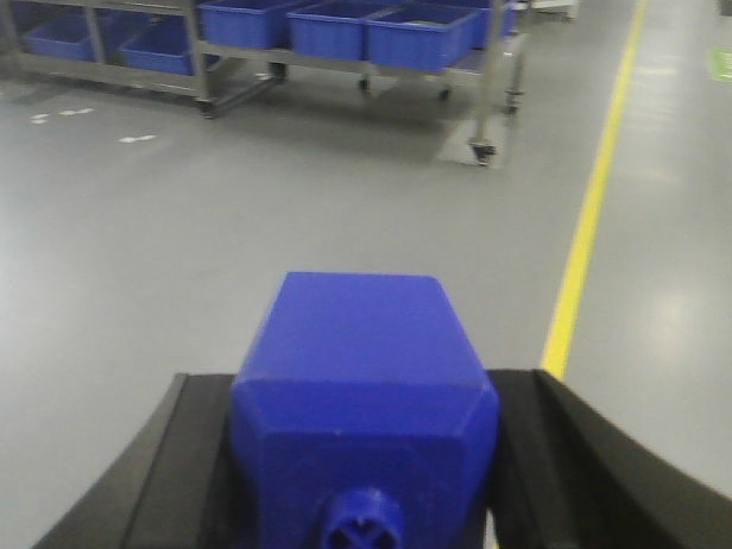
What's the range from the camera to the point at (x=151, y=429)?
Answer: 0.10m
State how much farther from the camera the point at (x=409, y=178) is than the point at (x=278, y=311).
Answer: 2.36m
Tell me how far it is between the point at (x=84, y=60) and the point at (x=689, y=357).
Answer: 3.31m
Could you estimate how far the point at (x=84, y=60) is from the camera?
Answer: 3.30m
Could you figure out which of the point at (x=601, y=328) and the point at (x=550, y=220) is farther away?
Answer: the point at (x=550, y=220)
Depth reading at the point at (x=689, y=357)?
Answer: 1.57m
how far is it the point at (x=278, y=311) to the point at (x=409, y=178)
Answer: 2.41m
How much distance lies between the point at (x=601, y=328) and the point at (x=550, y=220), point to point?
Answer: 0.61m
